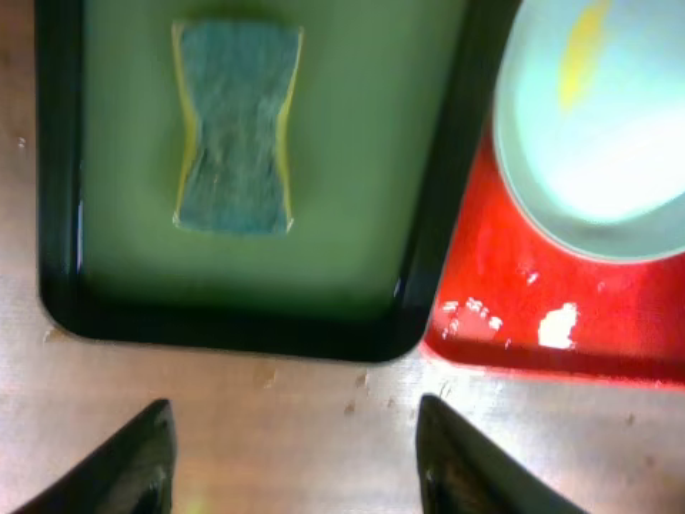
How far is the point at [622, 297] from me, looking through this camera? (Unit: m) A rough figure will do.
around 0.31 m

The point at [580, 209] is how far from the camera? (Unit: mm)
around 277 mm

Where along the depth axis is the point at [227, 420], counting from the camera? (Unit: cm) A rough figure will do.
around 29 cm

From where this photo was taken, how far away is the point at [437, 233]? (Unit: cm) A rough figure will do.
around 24 cm

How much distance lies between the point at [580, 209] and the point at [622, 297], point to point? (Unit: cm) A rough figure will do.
around 7 cm

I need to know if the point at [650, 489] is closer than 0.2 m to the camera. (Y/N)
N

